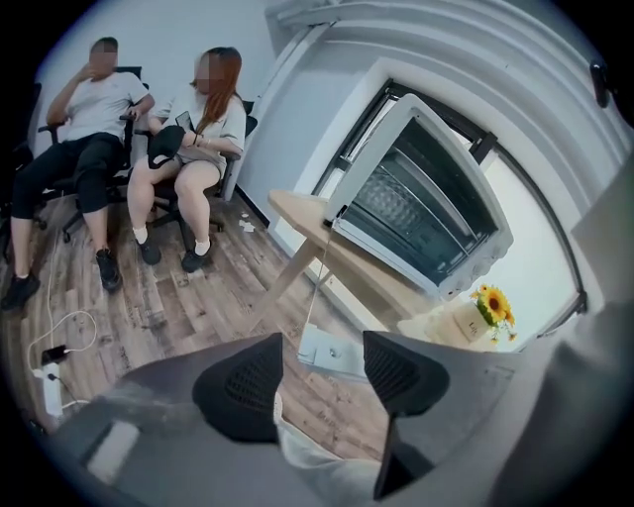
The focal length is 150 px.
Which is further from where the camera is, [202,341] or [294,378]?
[294,378]

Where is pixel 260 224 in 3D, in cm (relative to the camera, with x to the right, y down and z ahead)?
(-60.9, -31.9, 142.9)

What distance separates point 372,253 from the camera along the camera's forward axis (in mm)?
263

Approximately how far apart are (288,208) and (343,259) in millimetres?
138

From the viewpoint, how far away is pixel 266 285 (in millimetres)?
973

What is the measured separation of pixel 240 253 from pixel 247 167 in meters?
1.065

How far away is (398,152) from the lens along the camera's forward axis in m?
0.201

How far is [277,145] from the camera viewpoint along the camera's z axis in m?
1.148

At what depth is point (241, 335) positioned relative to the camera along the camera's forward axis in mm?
656

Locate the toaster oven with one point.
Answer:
(425,209)

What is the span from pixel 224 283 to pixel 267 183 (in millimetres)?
1008

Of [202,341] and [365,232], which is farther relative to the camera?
[202,341]

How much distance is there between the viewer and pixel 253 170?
1390 mm

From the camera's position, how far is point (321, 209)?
0.358 m

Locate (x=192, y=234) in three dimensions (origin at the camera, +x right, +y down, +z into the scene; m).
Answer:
(-0.949, -0.161, 0.904)

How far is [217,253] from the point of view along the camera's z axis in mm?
932

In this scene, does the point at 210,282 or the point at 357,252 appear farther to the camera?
the point at 210,282

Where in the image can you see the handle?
(332, 352)

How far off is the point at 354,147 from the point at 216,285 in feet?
4.849
